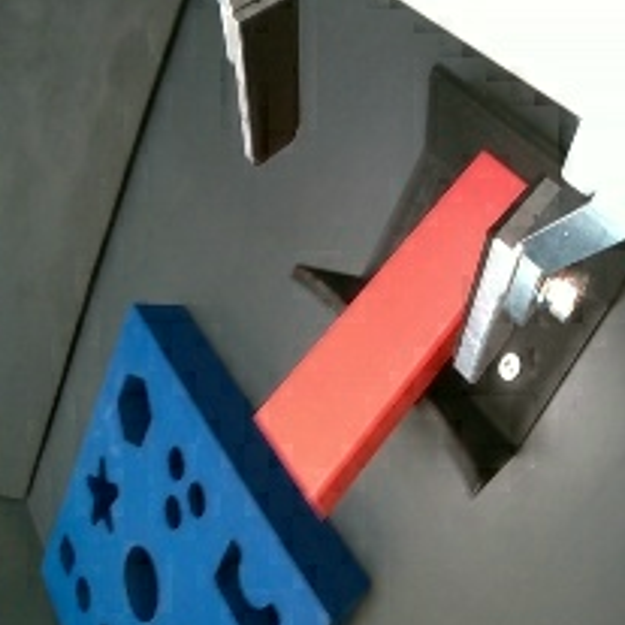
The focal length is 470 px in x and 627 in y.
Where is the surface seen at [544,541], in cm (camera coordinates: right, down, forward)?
(12.3, 9.1, 24.1)

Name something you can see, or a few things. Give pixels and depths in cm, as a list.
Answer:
- block [394, 333]: 20.8 cm
- blue board [182, 526]: 32.8 cm
- fixture [457, 128]: 24.9 cm

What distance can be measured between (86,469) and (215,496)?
155 mm

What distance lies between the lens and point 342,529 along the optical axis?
0.312m

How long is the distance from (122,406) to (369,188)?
230 millimetres

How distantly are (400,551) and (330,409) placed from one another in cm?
12.8

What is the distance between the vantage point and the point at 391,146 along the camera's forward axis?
29.8 centimetres

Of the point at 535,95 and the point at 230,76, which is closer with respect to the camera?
the point at 535,95

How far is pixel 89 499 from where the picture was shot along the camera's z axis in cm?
39.6

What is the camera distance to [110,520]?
15.16 inches

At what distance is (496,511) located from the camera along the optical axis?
0.838 feet

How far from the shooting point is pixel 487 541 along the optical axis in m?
0.258

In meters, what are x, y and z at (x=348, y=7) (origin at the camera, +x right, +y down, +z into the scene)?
(0.025, -0.154, 0.318)

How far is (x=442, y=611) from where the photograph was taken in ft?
0.891

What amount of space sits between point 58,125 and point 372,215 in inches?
11.76

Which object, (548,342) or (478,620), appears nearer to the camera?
(548,342)

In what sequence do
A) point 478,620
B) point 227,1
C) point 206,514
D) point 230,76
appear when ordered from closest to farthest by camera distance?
point 227,1, point 478,620, point 206,514, point 230,76

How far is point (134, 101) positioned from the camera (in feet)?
1.399
